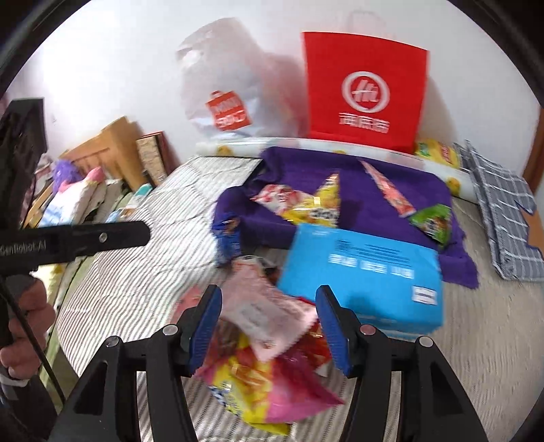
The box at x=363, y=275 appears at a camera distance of 160 mm.
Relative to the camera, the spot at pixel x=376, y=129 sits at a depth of 330 mm.
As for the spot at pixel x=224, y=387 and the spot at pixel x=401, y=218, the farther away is the spot at pixel x=401, y=218.
